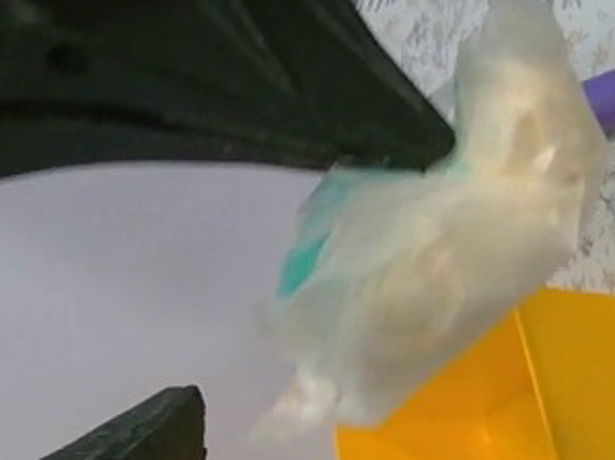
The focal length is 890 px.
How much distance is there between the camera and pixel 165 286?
75.1 cm

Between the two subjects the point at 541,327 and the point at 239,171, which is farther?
the point at 239,171

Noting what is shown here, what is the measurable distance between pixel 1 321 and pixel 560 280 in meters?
0.406

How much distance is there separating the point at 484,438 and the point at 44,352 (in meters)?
0.333

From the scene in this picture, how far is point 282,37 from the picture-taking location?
196mm

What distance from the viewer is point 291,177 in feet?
2.857

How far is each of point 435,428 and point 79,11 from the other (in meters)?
0.508

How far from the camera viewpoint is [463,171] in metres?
0.175

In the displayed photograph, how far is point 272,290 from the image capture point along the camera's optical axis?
2.610ft

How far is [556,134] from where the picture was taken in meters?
0.163

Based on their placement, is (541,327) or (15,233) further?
(15,233)

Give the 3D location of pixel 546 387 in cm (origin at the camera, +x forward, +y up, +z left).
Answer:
(42.3, -7.8, -11.8)

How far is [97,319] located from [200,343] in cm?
8.3

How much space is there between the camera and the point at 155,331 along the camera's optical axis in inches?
28.57

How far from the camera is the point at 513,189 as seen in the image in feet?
0.539

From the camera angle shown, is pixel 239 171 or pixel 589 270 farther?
pixel 239 171

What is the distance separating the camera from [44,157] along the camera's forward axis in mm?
201

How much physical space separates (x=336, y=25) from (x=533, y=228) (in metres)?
0.069

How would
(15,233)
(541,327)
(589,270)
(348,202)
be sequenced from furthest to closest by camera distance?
(15,233) → (589,270) → (541,327) → (348,202)

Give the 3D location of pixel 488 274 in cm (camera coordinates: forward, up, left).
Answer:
(16.3, -0.8, -3.4)

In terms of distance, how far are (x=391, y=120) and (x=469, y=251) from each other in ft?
0.131

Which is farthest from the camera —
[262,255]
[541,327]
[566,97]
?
[262,255]

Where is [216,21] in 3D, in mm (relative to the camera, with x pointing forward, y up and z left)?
(195, 44, 18)
